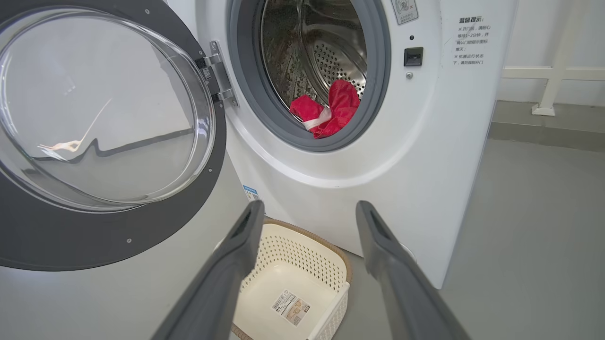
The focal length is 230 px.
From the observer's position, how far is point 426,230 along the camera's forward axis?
40.4cm

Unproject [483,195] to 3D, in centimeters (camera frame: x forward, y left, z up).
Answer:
(66.9, -54.1, -7.7)

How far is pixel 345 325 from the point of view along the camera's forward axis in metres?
0.468

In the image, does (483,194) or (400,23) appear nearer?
(400,23)

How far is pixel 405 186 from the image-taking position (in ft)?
1.252

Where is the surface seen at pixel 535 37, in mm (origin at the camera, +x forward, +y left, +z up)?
(756, -820, 465)

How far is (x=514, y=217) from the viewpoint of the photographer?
590 mm

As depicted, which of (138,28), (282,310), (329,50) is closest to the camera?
(138,28)

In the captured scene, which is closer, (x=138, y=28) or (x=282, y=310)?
(x=138, y=28)

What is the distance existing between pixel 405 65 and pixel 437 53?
0.040 m

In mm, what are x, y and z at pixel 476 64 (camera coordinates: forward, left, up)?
(243, -190, 114)

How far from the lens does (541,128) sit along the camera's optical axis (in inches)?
30.38

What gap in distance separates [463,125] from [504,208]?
1.696 feet

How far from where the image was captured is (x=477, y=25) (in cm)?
22.4

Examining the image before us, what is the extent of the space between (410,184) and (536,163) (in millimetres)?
696

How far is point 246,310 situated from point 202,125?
0.431 m

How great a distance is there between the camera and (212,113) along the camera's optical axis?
509mm

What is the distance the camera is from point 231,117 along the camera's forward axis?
0.587 meters

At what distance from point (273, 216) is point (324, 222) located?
225 mm

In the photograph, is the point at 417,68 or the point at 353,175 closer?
the point at 417,68

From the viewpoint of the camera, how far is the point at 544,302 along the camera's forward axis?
41.8 centimetres

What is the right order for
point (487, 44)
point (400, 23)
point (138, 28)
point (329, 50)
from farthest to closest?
point (329, 50)
point (138, 28)
point (400, 23)
point (487, 44)

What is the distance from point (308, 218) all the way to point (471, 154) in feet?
1.371
